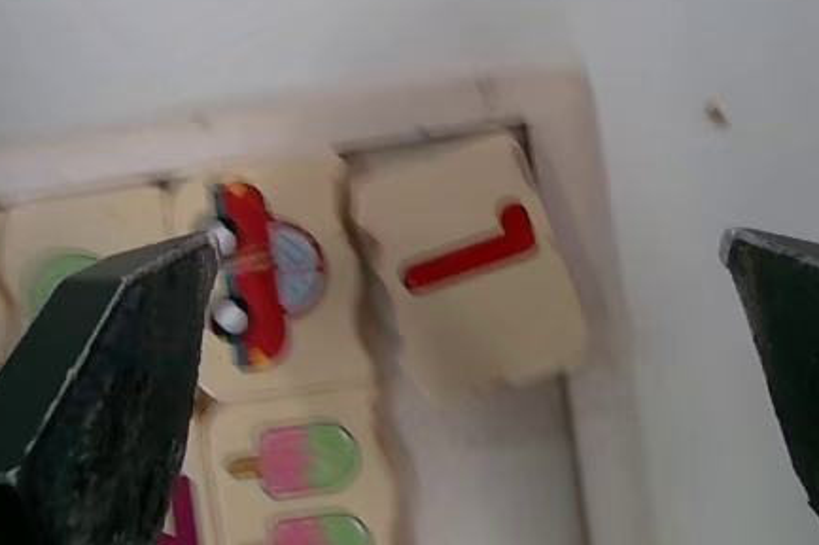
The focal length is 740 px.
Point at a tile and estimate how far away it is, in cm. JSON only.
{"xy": [464, 250], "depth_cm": 11.1}
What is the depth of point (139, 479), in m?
0.07
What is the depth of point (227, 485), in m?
0.12
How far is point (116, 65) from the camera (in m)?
0.12
